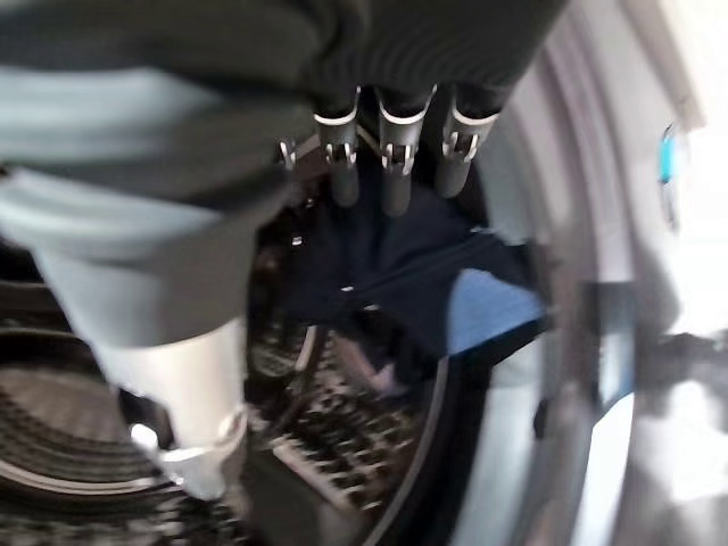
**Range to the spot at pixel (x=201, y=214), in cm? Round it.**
It's 8 centimetres away.

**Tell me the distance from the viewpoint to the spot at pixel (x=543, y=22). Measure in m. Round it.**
0.07 metres from the camera.

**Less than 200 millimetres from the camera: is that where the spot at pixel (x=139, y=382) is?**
Yes

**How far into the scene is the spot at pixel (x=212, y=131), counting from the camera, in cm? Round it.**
Roughly 7 centimetres.

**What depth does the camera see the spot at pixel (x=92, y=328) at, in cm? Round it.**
Roughly 9 centimetres from the viewpoint.

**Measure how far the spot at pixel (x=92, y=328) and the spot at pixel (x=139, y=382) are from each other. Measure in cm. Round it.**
About 2 centimetres, straight-line.

